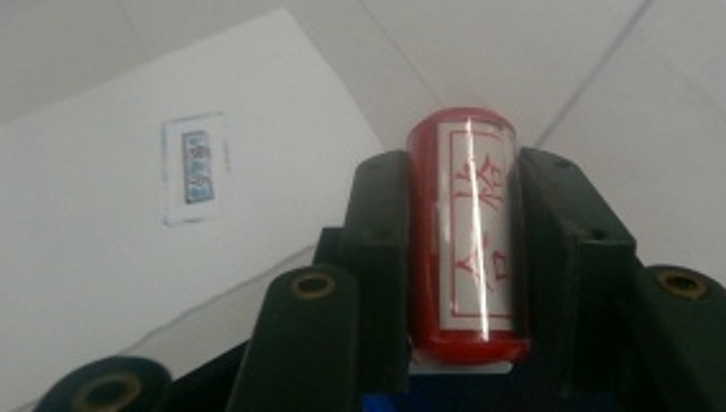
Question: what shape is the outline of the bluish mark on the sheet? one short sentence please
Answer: it's a rectangle with another smaller rectangle inside it.

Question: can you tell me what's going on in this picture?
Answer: a dark gripper is holding a shiny red cylinder with a white label that has red chinese characters on it. to the left, a white sheet of paper with a bluish printed mark lies on a pale tiled surface.

Question: Could you estimate how far the point at (331, 193) is from the camera? Answer in a sentence.
Answer: The point at (331, 193) sits about 20.1 centimetres away.

Question: How far is the point at (435, 72) from me, looking through this camera? Tell me briefly.
Answer: 22.2 centimetres from the camera.

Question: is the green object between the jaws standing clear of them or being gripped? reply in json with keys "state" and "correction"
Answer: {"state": "gripped", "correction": "the object between the jaws is red, not green"}

Question: Which sits further from the lens, the stamp near (461, 244) or the paper near (113, 244)? Answer in a sentence.
Answer: The paper is the farther one.

Question: Distance of the point at (113, 62) from camera < 57 centimetres? Reply YES or NO.
Answer: YES

